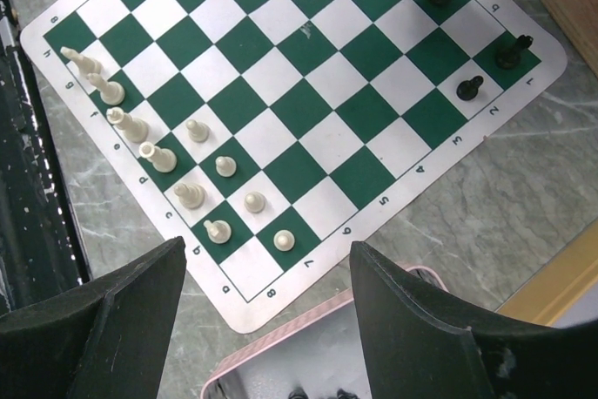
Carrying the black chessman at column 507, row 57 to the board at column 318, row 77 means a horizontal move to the left in the frame.
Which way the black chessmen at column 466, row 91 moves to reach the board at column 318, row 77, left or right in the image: left.
